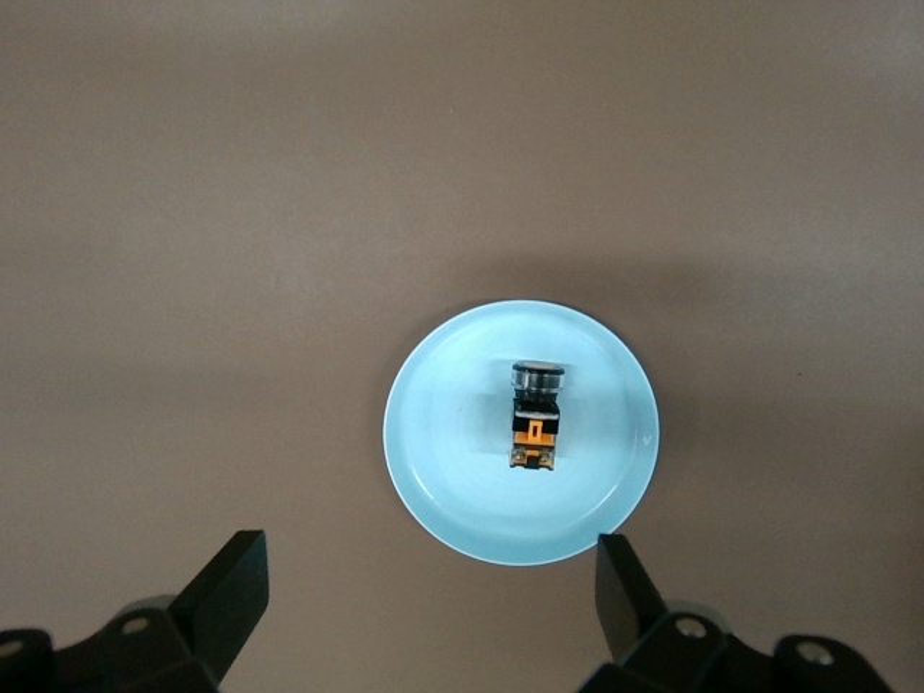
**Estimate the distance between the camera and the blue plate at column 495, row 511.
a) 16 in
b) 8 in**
a

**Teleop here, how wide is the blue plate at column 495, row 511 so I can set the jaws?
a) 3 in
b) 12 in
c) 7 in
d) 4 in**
c

